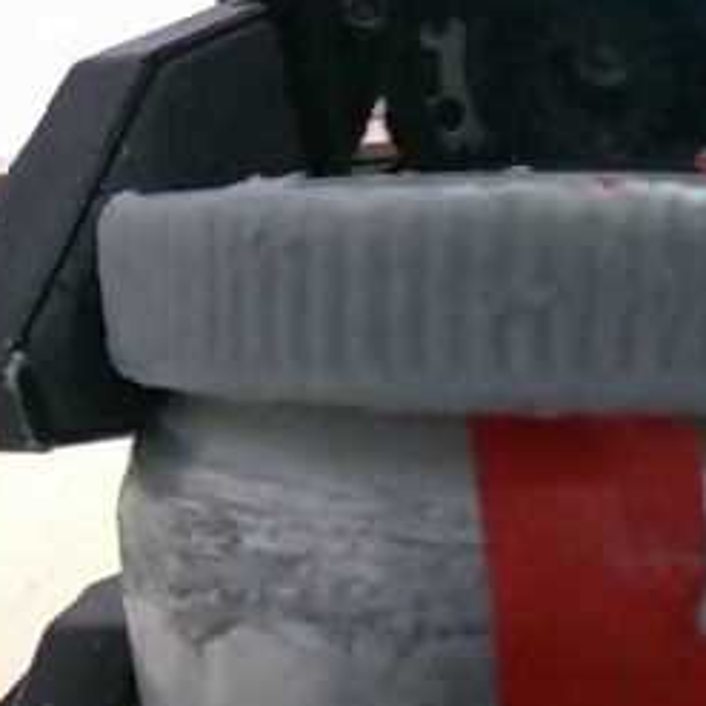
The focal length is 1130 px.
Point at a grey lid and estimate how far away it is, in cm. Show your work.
Pixel: (541, 292)
Opposite edges: (533, 175), (533, 413)
Apparent span = 413 - 175 = 238 px
True span ≈ 1.1 cm
Distance from the camera = focal length × true span / apparent span = 1130 × 1.1 / 238 = 5.2 cm
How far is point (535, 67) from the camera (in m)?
0.12
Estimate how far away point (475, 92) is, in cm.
12.1
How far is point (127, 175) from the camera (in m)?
0.07
